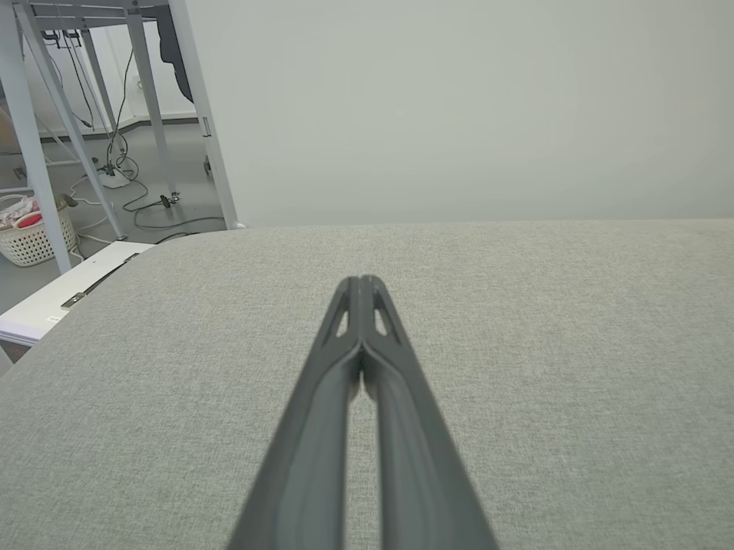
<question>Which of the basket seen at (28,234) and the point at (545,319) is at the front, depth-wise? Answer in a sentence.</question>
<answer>In the comparison between the basket seen at (28,234) and the point at (545,319), the closer to the camera is the point at (545,319).</answer>
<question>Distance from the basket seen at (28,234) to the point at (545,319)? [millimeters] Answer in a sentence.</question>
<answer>A string stretched from the point at (545,319) to the basket seen at (28,234) would measure 1524 millimeters.</answer>
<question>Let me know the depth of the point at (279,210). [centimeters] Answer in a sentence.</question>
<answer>The z-distance from the camera to the point at (279,210) is 75.4 centimeters.</answer>
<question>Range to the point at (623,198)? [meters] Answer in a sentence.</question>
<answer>The depth of the point at (623,198) is 0.666 meters.</answer>
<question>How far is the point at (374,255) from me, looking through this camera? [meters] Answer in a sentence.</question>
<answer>The point at (374,255) lies at roughly 0.407 meters from the camera.</answer>
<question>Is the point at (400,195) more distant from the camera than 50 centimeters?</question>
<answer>yep</answer>
